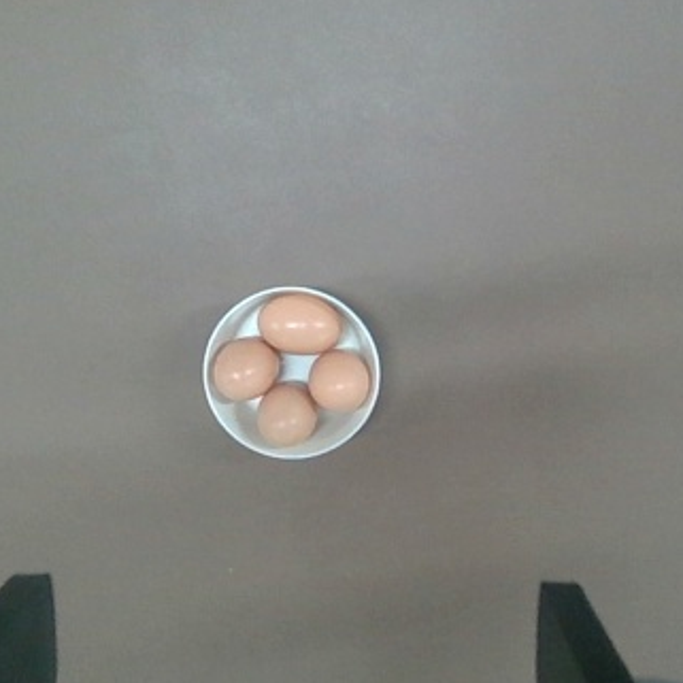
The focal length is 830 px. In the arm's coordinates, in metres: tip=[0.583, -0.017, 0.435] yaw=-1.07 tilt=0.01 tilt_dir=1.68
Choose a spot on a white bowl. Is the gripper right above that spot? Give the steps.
White bowl: pixel (237, 418)
Going straight down, the gripper lands at: (343, 320)
Error right in the image ≈ -0.074 m
Error up in the image ≈ -0.067 m
Image right, in the arm's axes = (cos(yaw), sin(yaw)) = (cos(-1.07), sin(-1.07)) = (0.480, -0.877)
Image up, in the arm's axes = (-sin(yaw), cos(yaw)) = (0.877, 0.480)
Move = error right · image right + error up · image up = -0.074 · (0.480, -0.877) + (-0.067) · (0.877, 0.480) = (-0.094, 0.033) m
New position = tip + move = (0.583, -0.017) + (-0.094, 0.033) = (0.489, 0.016) m
Length of the move = √((-0.094)² + 0.033²) = 0.100 m
Lined up (within 0.02 m)? 0.100 ≥ 0.02, so no
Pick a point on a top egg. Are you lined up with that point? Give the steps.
Top egg: pixel (298, 322)
Going straight down, the gripper lands at: (343, 320)
Error right in the image ≈ -0.029 m
Error up in the image ≈ 0.001 m
Image right, in the arm's axes = (cos(yaw), sin(yaw)) = (cos(-1.07), sin(-1.07)) = (0.480, -0.877)
Image up, in the arm's axes = (-sin(yaw), cos(yaw)) = (0.877, 0.480)
Move = error right · image right + error up · image up = -0.029 · (0.480, -0.877) + 0.001 · (0.877, 0.480) = (-0.013, 0.026) m
New position = tip + move = (0.583, -0.017) + (-0.013, 0.026) = (0.570, 0.009) m
Length of the move = √((-0.013)² + 0.026²) = 0.029 m
Lined up (within 0.02 m)? 0.029 ≥ 0.02, so no
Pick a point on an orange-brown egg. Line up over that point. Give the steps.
Orange-brown egg: pixel (290, 418)
Going straight down, the gripper lands at: (343, 320)
Error right in the image ≈ -0.035 m
Error up in the image ≈ -0.063 m
Image right, in the arm's axes = (cos(yaw), sin(yaw)) = (cos(-1.07), sin(-1.07)) = (0.480, -0.877)
Image up, in the arm's axes = (-sin(yaw), cos(yaw)) = (0.877, 0.480)
Move = error right · image right + error up · image up = -0.035 · (0.480, -0.877) + (-0.063) · (0.877, 0.480) = (-0.072, 0.000) m
New position = tip + move = (0.583, -0.017) + (-0.072, 0.000) = (0.511, -0.017) m
Length of the move = √((-0.072)² + 0.000²) = 0.072 m
Lined up already (within 0.02 m)? 0.072 ≥ 0.02, so no
